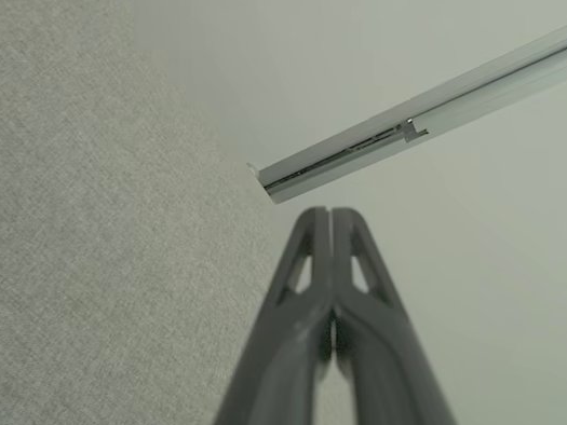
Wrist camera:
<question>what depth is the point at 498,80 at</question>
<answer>about 0.710 m</answer>
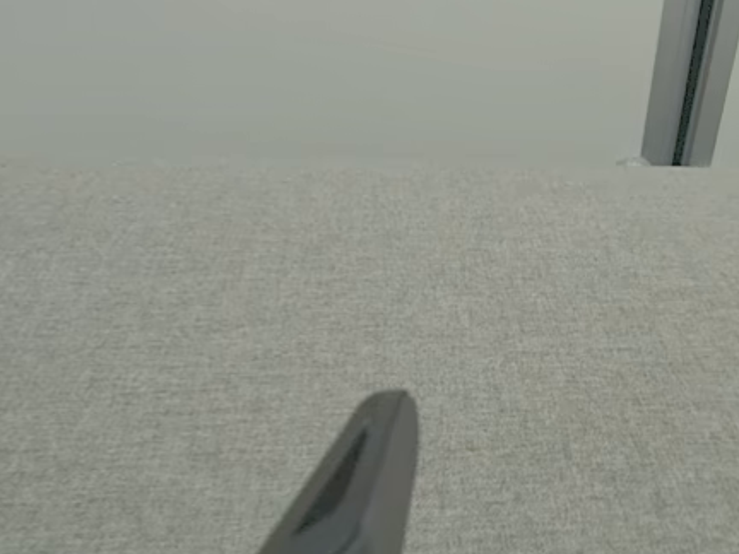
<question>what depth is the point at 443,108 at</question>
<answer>about 0.700 m</answer>
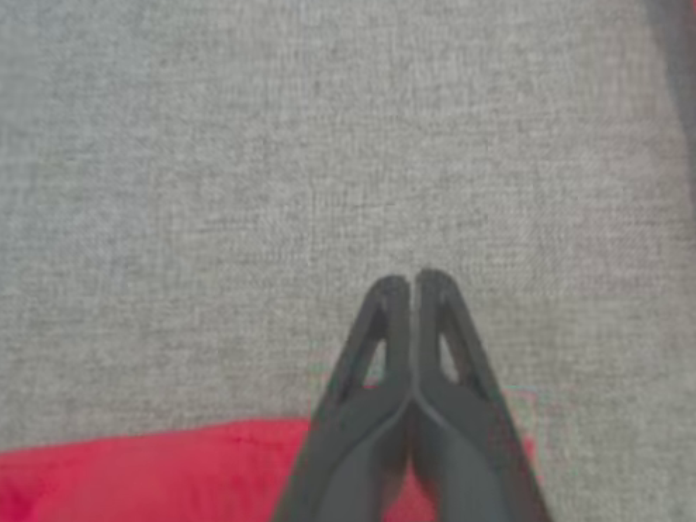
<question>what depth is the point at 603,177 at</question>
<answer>about 0.137 m</answer>
